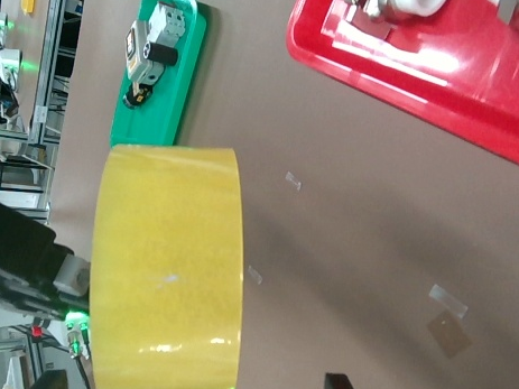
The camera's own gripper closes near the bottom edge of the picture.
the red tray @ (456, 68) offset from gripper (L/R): Right by 186 mm
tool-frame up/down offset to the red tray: Up by 159 mm
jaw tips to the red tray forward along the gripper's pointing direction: 182 mm
